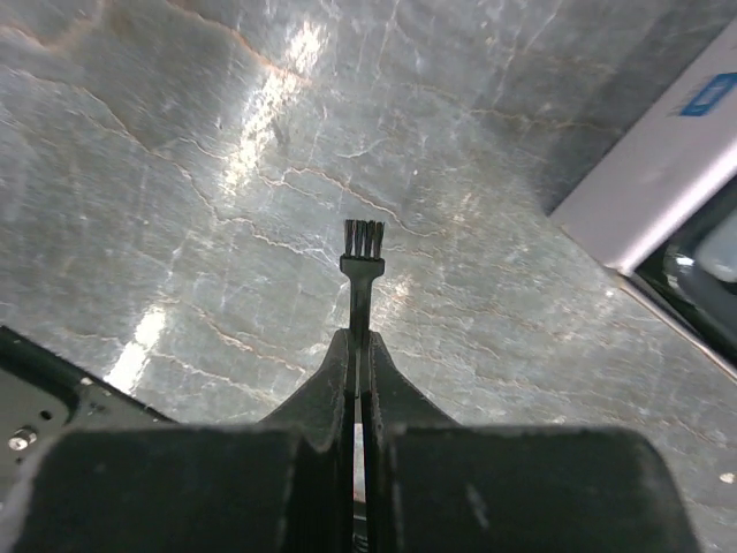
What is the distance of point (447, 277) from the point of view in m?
0.20

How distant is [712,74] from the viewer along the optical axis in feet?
0.47

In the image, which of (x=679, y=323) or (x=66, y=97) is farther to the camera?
(x=66, y=97)

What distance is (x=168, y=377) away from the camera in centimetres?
23.1

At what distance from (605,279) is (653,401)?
7.4 centimetres

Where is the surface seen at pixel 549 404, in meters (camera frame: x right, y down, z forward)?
(0.091, 0.063, 0.223)

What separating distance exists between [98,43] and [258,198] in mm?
83

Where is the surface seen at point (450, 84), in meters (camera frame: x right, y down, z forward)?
(0.032, -0.073, 0.170)

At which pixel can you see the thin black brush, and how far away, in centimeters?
(359, 282), 13.7 centimeters

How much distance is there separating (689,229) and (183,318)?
0.672 feet

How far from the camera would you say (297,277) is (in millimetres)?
205

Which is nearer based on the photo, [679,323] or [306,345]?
[679,323]

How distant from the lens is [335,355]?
0.384 feet

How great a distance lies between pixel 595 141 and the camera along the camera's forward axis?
6.87 inches

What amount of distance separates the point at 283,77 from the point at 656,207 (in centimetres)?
13.6

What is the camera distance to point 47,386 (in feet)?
0.75

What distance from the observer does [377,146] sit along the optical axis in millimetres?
180

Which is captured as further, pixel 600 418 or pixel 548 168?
pixel 600 418
